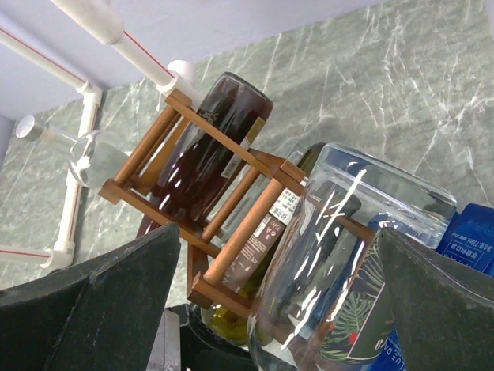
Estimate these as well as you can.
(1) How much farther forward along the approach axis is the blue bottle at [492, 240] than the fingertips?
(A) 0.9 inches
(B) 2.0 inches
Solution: (B)
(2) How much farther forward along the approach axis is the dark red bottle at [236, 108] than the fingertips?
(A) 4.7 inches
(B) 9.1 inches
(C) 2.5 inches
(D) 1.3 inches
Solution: (B)
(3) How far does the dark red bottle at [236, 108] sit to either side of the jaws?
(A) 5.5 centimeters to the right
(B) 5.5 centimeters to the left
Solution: (B)
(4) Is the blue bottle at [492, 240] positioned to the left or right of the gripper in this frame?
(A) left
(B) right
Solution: (B)
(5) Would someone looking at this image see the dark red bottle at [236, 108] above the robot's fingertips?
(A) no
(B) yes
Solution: (B)
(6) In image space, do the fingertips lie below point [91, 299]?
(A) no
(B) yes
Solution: (A)
